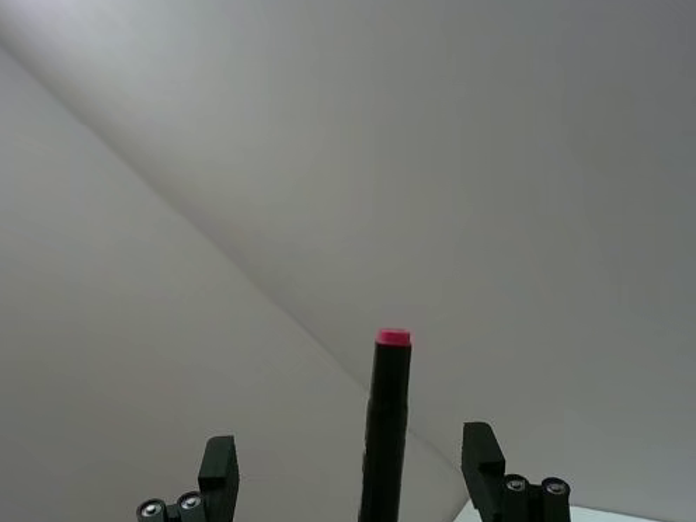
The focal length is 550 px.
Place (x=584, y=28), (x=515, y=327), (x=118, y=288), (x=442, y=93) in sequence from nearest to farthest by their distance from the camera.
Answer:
(x=584, y=28), (x=442, y=93), (x=515, y=327), (x=118, y=288)

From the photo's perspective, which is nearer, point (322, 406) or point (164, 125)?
point (164, 125)

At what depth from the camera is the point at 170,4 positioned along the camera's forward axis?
1.504ft

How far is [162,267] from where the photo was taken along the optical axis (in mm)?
916

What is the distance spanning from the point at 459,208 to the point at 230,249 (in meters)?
0.568

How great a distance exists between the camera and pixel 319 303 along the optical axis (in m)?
0.817

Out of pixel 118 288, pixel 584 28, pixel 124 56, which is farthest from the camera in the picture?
pixel 118 288

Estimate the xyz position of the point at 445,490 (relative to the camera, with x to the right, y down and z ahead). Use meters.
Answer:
(0.178, 0.421, 0.997)

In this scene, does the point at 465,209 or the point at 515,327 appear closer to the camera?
the point at 465,209

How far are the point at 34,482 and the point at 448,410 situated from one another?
0.605 metres

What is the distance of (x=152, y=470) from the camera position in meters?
0.838

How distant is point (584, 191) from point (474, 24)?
0.109 m

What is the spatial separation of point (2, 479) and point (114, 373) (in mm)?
205

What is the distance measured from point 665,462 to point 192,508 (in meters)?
0.472

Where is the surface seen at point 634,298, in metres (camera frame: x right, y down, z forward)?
(0.180, 0.024, 0.350)

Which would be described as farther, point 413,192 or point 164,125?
point 164,125

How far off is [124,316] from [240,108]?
0.505 m

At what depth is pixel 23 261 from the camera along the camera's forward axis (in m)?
0.835

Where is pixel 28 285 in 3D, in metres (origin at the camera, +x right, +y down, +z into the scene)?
(-0.490, 0.038, 0.830)

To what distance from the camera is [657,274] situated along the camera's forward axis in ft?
1.054

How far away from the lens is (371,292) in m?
0.645

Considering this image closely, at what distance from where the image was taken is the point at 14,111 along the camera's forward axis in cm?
87.5

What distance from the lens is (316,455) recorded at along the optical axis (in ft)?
3.102
